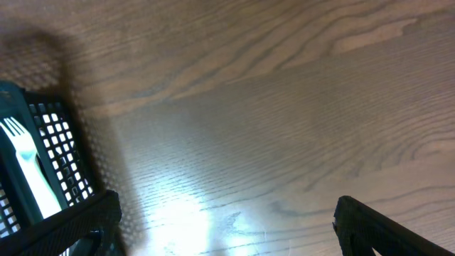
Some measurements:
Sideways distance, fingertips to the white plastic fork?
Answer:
About 25.5 centimeters left, I think.
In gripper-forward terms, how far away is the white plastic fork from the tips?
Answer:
The white plastic fork: 17.8 centimeters.
